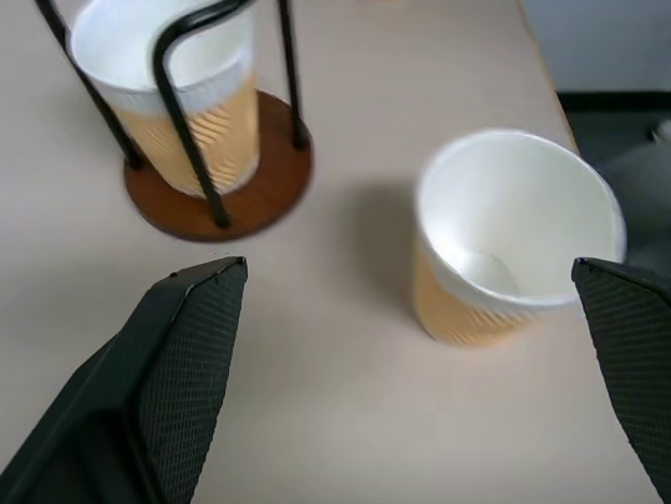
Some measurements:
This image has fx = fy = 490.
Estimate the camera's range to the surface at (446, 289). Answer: 18.6 centimetres
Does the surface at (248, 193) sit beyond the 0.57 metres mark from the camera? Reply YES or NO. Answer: NO
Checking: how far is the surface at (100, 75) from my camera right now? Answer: 20.7 centimetres
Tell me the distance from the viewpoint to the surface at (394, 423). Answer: 22.7 centimetres
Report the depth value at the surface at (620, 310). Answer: 8.5 centimetres
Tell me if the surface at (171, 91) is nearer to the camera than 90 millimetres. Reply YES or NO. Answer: NO
